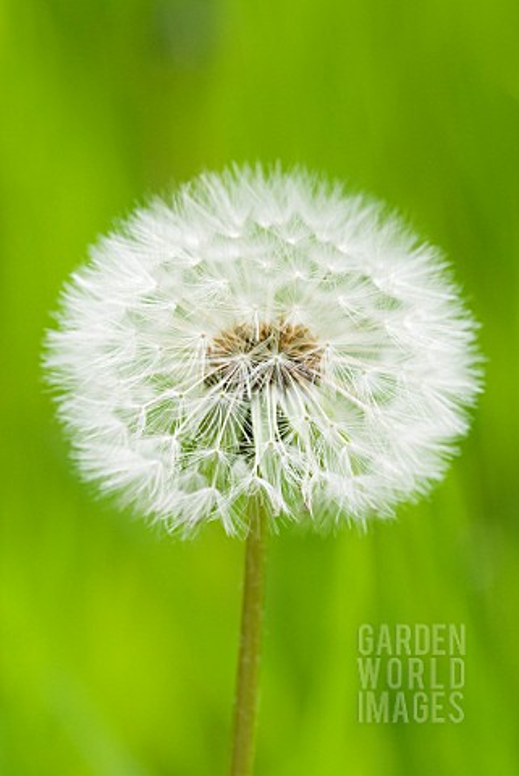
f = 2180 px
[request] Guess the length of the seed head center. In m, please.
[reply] about 0.012 metres
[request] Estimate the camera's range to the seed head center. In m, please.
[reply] about 0.232 metres
